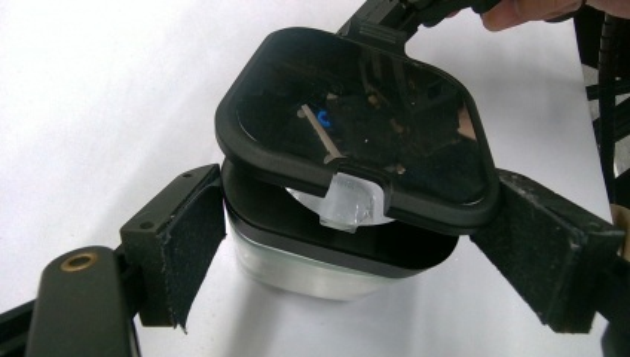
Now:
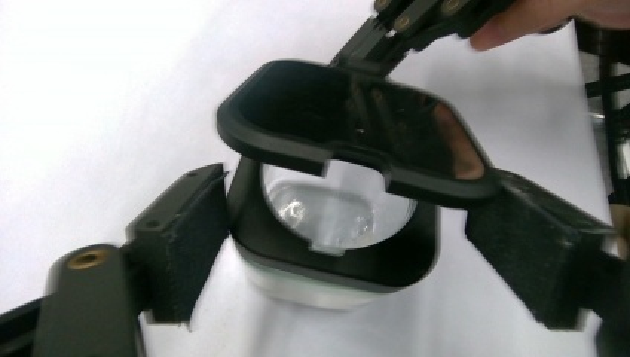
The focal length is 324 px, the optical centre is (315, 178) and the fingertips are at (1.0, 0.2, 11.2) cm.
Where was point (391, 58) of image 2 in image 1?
[406, 28]
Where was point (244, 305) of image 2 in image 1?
[233, 293]
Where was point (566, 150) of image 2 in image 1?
[568, 147]
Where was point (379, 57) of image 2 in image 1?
[394, 24]
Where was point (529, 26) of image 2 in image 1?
[547, 5]
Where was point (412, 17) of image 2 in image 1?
out of view
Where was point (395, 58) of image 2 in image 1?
[409, 29]
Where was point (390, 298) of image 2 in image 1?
[393, 287]
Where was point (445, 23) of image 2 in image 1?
out of view
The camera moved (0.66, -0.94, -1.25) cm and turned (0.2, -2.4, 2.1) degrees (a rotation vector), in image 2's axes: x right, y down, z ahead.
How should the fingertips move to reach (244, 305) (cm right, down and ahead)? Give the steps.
In image 1: (233, 293)
Lens distortion: small
With the camera's turn undone = (233, 293) rotated by (-0.2, 2.4, -2.1) degrees = (251, 296)
Parallax in y = 296 − 305 = -9 px, too small to triangulate
Estimated depth ≈ 16.9 cm
Right of the camera = (x − centre x) × depth ÷ focal length = (244 − 315) × 16.9 ÷ 324 = -3.7 cm
Down from the camera = (y − centre y) × depth ÷ focal length = (305 − 178) × 16.9 ÷ 324 = 6.6 cm
Offset = (right, down, depth) − fingertips = (-3.7, 6.6, 16.9) − (1.0, 0.2, 11.2) = (-4.7, 6.4, 5.7) cm
Would closing now pinch that exact spot? no
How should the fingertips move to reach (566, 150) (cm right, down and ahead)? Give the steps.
In image 1: (568, 147)
Lens distortion: small
With the camera's turn undone = (568, 147) rotated by (-0.2, 2.4, -2.1) degrees = (589, 137)
Parallax in x = 589 − 566 = 23 px
Pixels from centre = 589 − 315 = 274 px
Depth = (focal length × move right − pixels from centre × move ahead) ÷ parallax = (324 × 0.66 − 274 × (-1.25)) ÷ 23 = (213.84 − (-342.5)) ÷ 23 = 556.34 ÷ 23 = 24.2 cm
Right of the camera ≈ 19.1 cm
Down from the camera ≈ -2.1 cm
Offset = (right, down, depth) − fingertips = (19.1, -2.1, 24.2) − (1.0, 0.2, 11.2) = (18.1, -2.3, 13.0) cm
Would closing now pinch that exact spot? no
